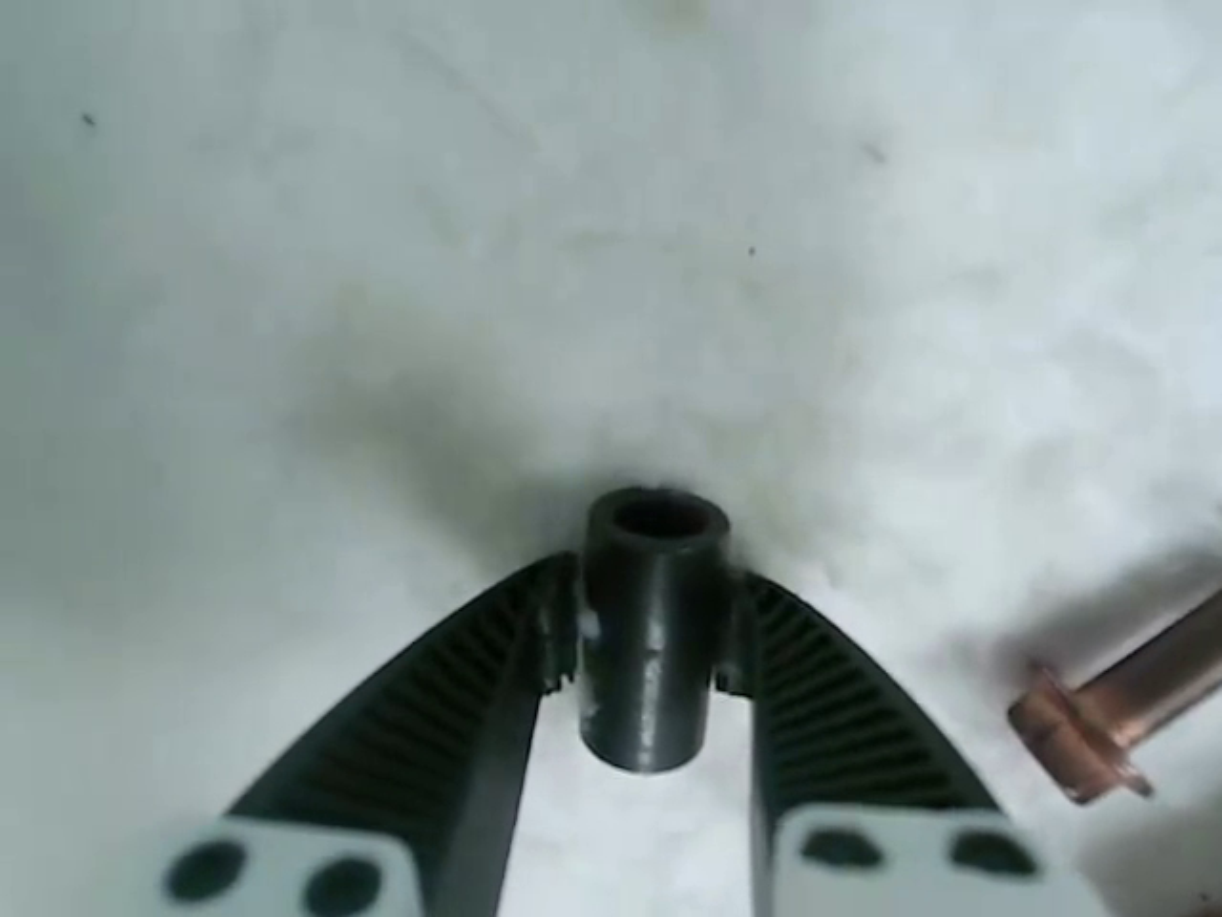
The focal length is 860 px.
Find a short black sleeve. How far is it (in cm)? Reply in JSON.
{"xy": [653, 619], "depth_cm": 10.7}
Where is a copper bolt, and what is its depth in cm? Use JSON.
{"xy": [1117, 702], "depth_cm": 10.9}
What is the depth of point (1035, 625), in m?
0.117
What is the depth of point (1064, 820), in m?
0.130
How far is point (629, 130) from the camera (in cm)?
9.3
